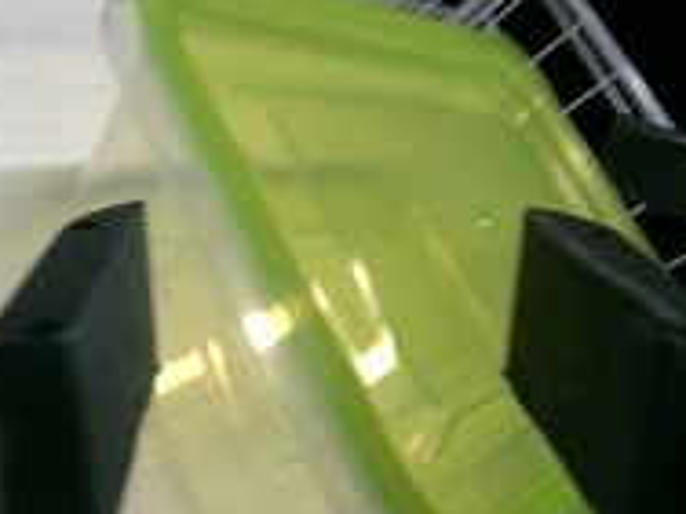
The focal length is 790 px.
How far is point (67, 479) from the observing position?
0.283ft

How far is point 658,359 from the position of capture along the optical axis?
0.077m

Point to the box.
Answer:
(366,242)

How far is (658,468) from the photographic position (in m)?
0.081

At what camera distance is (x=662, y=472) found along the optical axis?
0.081 m
